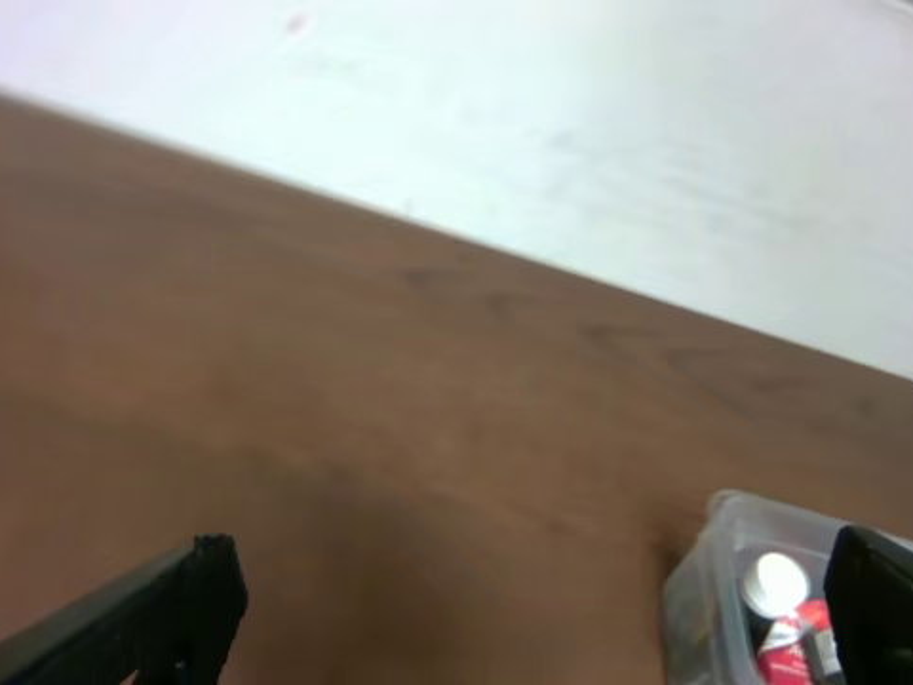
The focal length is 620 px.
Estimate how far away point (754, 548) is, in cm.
41.7
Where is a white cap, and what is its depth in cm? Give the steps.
Location: (775, 587)
Edges: (752, 609), (798, 564)
Size in pixels = √((798 − 752)² + (609 − 564)²) = 64 px
Actual size ≈ 3.6 cm
Depth = focal length × actual size ÷ size in pixels = 620 × 3.6 ÷ 64 = 34.9 cm
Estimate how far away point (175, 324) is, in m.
0.488
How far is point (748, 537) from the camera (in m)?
0.411
